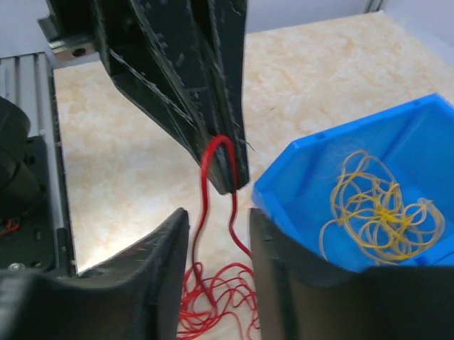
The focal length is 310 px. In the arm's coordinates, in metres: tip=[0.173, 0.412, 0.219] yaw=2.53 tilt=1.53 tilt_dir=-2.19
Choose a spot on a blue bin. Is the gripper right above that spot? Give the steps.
Blue bin: at (450, 166)
Going straight down, the gripper lands at: (220, 214)
Gap right in the image ~ 0.277 m
Gap up in the image ~ 0.149 m
Image right, in the arm's axes = (cos(yaw), sin(yaw)) = (cos(2.53), sin(2.53)) = (-0.819, 0.574)
Image up, in the arm's axes = (-sin(yaw), cos(yaw)) = (-0.574, -0.819)
Move = gap right * image right + gap up * image up = 0.277 * (-0.819, 0.574) + 0.149 * (-0.574, -0.819) = (-0.312, 0.037) m
Goal = tip + move = (0.173, 0.412) + (-0.312, 0.037) = (-0.139, 0.449) m
Distance to move = sqrt((-0.312)**2 + 0.037**2) = 0.314 m
Lined up (within 0.02 m)? 0.314 >= 0.02, so no
